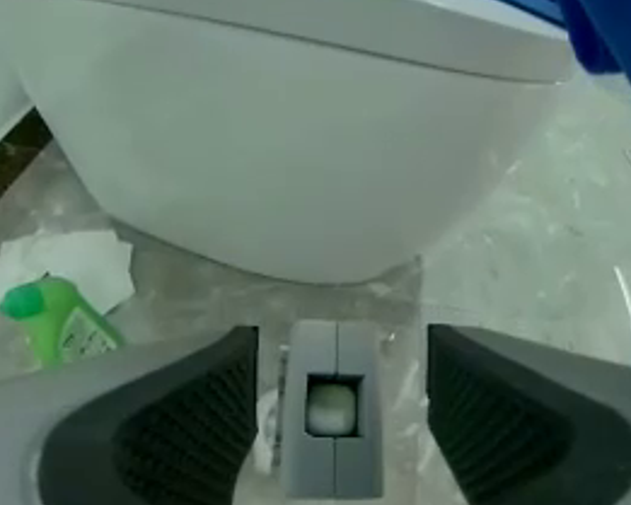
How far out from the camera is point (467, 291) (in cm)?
62.0

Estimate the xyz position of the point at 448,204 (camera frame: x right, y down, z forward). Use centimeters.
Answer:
(14.7, -5.0, 38.8)

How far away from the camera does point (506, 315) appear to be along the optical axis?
0.60 m

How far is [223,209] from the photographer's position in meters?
0.45

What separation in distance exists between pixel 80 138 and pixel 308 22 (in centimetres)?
35.9

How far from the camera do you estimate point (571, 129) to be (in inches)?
35.79

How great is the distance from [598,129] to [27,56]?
139.6cm

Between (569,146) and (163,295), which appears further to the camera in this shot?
(569,146)

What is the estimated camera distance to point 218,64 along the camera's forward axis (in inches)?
10.18

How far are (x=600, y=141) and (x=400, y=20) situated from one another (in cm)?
109.2

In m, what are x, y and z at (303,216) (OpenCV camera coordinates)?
(-0.014, -0.041, 0.424)

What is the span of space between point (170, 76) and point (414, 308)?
0.49 meters

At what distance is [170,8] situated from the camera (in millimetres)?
222

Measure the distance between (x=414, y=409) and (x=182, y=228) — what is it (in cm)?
42.2

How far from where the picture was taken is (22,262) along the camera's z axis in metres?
0.54

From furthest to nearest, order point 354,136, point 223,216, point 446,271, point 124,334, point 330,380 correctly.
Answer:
point 446,271 → point 124,334 → point 223,216 → point 354,136 → point 330,380

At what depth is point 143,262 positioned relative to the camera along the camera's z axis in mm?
595

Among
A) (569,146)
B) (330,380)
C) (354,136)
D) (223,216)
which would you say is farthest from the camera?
(569,146)

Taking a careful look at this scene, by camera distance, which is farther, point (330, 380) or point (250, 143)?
point (250, 143)

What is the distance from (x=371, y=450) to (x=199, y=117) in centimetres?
29.6

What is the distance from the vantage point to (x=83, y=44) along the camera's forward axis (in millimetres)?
275

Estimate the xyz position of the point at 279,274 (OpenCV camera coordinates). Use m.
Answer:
(-0.056, 0.035, 0.583)

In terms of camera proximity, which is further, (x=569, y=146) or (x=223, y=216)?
(x=569, y=146)
